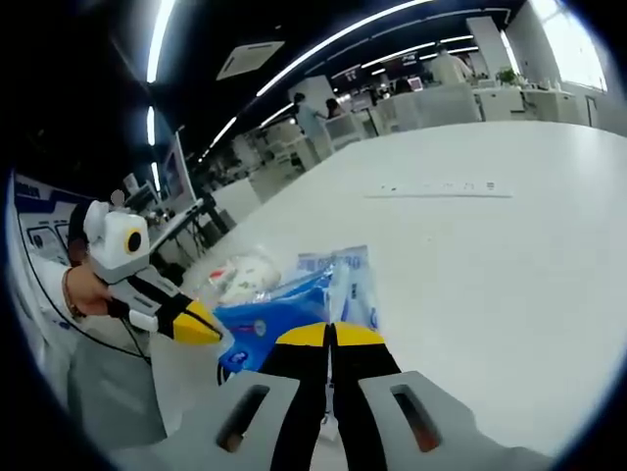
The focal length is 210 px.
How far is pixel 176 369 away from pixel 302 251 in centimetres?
31.7

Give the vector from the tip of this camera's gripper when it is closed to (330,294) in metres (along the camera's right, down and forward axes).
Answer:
(-0.007, -0.011, 0.007)

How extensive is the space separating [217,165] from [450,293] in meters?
5.898

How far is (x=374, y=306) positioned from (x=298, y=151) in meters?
4.670

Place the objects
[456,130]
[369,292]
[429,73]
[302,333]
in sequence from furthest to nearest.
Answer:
[429,73] → [456,130] → [369,292] → [302,333]

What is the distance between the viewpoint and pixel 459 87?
2.266 feet

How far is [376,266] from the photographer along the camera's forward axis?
0.841ft

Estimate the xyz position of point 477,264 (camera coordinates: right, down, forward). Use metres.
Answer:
(0.168, 0.039, 0.181)

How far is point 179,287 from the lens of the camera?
477mm

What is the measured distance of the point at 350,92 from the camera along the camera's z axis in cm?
298.1

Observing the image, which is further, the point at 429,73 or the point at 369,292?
the point at 429,73

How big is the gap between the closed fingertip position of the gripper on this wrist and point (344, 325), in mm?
29

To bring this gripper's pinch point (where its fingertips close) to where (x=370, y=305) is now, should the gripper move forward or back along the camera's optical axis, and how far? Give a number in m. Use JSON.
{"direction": "forward", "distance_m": 0.071}

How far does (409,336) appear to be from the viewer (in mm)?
160

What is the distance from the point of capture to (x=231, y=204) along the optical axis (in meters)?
2.016

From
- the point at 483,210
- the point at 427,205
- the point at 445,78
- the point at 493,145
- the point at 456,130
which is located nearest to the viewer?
the point at 483,210

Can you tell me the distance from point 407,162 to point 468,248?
371mm

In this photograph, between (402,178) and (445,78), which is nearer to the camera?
(402,178)

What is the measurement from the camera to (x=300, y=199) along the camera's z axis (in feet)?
2.024

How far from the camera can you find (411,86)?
2.425 metres

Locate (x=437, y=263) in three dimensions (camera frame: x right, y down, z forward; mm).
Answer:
(130, 40, 212)

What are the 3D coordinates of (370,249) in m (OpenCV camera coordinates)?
(0.065, 0.030, 0.290)

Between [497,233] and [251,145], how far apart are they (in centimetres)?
573.7

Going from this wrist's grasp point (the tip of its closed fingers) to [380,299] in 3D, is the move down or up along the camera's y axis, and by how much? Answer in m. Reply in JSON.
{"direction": "down", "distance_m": 0.021}

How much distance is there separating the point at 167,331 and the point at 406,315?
23.9 cm

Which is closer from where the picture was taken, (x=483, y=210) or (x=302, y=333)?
(x=302, y=333)

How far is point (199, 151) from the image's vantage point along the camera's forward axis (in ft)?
14.994
